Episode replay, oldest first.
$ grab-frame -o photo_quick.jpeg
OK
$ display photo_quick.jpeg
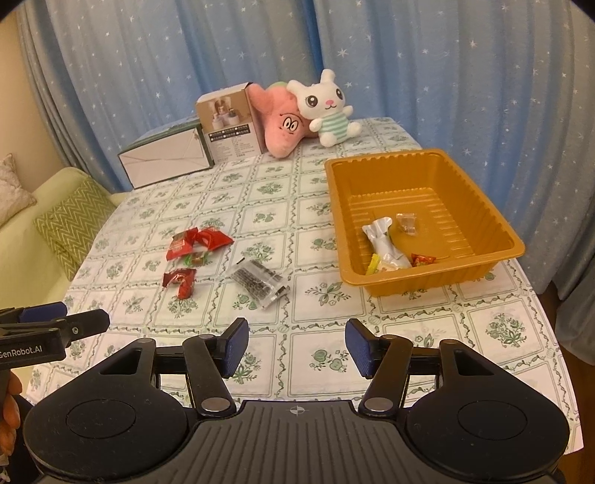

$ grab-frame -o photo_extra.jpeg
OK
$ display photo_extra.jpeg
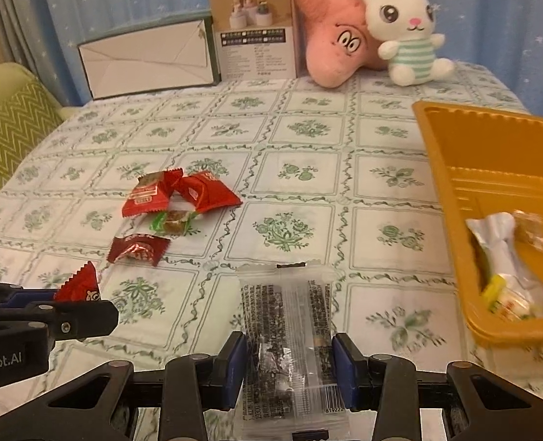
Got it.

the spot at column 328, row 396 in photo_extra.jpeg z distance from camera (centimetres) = 12.1
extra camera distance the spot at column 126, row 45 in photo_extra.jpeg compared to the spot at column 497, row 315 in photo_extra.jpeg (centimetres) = 37.0
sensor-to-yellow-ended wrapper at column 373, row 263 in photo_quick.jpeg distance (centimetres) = 31.5
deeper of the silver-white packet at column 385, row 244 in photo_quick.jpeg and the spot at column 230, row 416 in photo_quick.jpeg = silver-white packet at column 385, row 244 in photo_quick.jpeg
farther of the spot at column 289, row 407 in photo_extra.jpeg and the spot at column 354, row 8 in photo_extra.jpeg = spot at column 354, row 8 in photo_extra.jpeg
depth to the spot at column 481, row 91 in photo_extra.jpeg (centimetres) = 50.9
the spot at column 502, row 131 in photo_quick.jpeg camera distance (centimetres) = 66.0
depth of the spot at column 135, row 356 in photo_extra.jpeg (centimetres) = 23.2
